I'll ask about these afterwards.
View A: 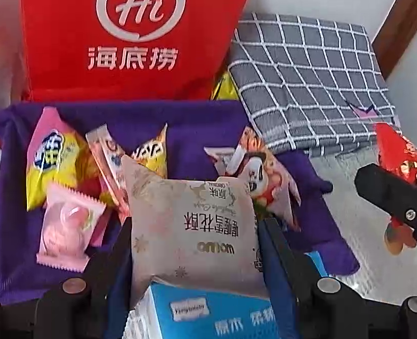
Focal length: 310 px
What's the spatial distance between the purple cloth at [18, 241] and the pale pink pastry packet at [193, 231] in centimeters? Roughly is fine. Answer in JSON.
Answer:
{"result_cm": 20}
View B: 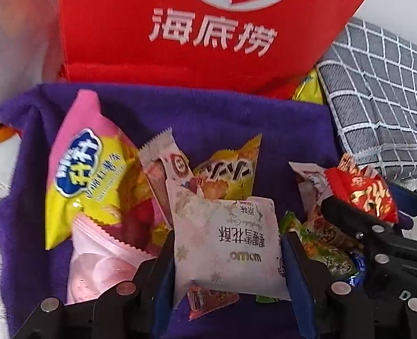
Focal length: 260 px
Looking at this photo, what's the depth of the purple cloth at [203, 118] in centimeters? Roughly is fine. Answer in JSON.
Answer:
{"result_cm": 22}
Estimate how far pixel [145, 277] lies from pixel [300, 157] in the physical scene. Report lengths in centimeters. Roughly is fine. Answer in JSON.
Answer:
{"result_cm": 20}
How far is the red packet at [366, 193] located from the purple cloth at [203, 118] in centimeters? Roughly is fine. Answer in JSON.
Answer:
{"result_cm": 14}
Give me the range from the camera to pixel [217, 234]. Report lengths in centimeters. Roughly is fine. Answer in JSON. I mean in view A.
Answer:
{"result_cm": 10}
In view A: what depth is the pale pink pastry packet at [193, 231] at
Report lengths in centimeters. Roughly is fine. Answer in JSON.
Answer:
{"result_cm": 10}
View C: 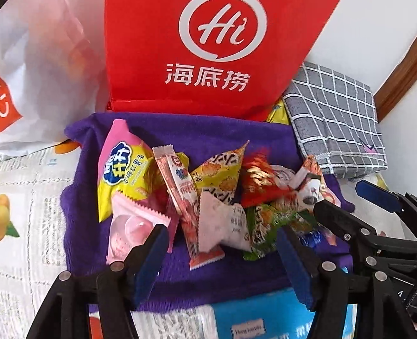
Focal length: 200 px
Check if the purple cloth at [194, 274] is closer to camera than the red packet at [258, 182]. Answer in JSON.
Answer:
{"result": true}
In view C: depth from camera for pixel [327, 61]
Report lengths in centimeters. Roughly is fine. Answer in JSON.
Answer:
{"result_cm": 32}
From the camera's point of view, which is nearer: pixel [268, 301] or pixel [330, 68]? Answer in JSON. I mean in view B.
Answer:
{"result": "pixel [268, 301]"}
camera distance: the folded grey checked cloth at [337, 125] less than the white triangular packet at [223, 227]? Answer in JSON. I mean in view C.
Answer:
{"result": false}
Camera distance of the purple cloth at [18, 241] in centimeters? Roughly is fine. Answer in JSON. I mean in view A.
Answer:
{"result_cm": 22}
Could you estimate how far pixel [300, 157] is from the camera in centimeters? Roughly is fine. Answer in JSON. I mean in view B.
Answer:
{"result_cm": 25}
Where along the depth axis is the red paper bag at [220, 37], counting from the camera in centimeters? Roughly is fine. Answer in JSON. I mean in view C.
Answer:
{"result_cm": 15}
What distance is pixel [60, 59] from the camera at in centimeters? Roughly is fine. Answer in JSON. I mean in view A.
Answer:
{"result_cm": 27}
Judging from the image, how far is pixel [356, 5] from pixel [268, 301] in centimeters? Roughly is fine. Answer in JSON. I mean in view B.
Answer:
{"result_cm": 24}
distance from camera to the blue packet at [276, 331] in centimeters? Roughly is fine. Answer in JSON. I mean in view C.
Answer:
{"result_cm": 11}
